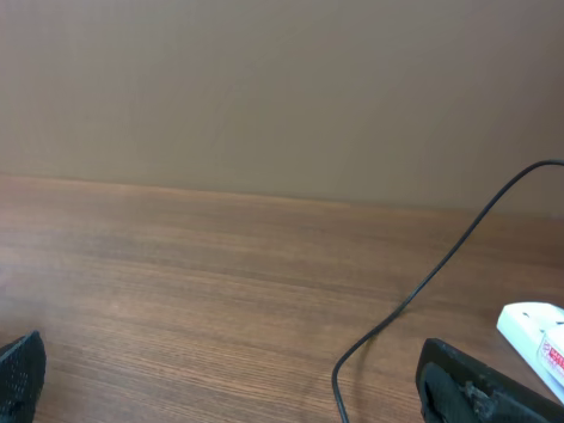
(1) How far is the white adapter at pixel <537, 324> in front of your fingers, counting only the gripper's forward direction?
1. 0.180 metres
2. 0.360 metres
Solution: 1
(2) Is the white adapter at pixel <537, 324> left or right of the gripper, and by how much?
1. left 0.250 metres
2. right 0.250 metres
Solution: 2
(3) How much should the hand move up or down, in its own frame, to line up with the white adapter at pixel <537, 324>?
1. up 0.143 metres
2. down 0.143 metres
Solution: 2
